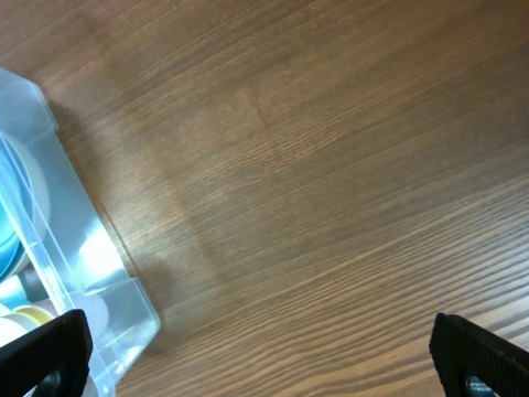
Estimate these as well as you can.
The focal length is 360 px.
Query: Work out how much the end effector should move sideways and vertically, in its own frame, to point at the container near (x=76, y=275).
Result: 18.1 cm left and 13.1 cm down
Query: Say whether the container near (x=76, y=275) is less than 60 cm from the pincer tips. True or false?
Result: true
